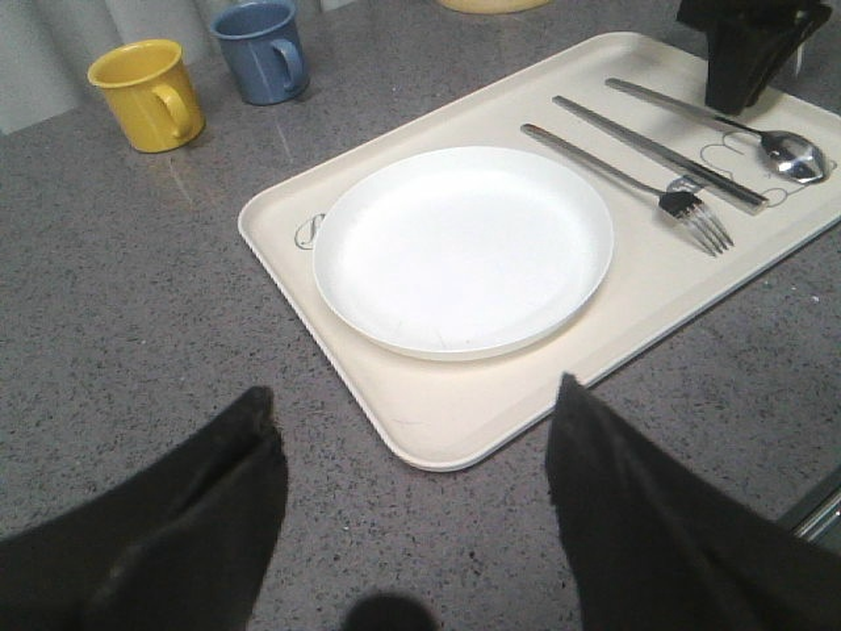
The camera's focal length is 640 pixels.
Operator: Please give distance of the round white plate at [460, 253] from the fork at [681, 204]. Give it in m.
Robot: 0.137 meters
Operator: Edge to edge, how wide is the yellow mug at [141, 78]? Give it in m.
Robot: 0.065 meters
Operator: Quick check: width of the round white plate? Give it in m.
Robot: 0.180 meters
